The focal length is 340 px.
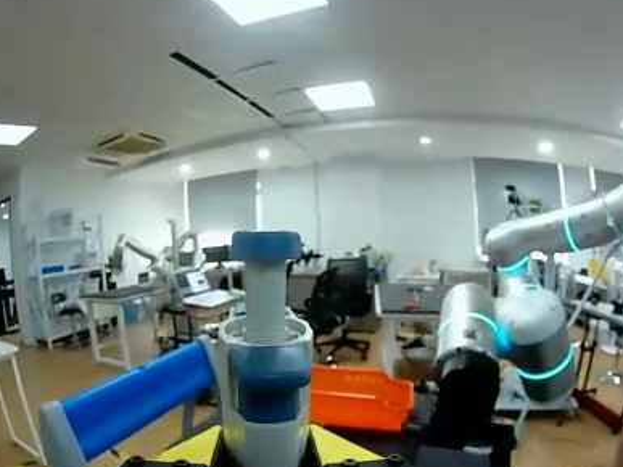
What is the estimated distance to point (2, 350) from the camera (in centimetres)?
112.0

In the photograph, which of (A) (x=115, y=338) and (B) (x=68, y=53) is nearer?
(B) (x=68, y=53)

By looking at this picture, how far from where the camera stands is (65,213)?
3.85 m

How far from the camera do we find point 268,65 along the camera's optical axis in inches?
102.26

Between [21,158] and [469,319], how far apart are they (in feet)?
16.41

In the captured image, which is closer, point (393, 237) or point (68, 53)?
point (68, 53)

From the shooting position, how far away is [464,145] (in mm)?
4563

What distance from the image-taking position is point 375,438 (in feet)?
2.03

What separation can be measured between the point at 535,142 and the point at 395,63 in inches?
105.65

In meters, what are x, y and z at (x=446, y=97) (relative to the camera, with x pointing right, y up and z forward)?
(1.424, 1.466, 3.198)

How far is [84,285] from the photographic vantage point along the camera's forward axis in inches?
163.08

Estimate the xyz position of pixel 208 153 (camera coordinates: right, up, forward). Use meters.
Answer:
(-1.428, 1.186, 4.687)

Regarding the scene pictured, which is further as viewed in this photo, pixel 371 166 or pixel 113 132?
pixel 371 166

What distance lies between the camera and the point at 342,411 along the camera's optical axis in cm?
67.4

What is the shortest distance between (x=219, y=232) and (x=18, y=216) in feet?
11.66

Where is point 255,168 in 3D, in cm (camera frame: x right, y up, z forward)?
(-94.5, 115.2, 585.0)

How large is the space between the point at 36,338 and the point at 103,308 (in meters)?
1.14

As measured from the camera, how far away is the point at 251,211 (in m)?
5.98

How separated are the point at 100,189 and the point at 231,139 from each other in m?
2.33

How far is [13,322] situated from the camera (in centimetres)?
391.3

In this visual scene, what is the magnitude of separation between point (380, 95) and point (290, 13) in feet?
5.36

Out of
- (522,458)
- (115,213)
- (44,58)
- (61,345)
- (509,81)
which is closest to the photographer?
(522,458)

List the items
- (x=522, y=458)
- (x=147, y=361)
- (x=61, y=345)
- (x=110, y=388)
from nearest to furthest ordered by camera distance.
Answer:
(x=110, y=388), (x=522, y=458), (x=147, y=361), (x=61, y=345)
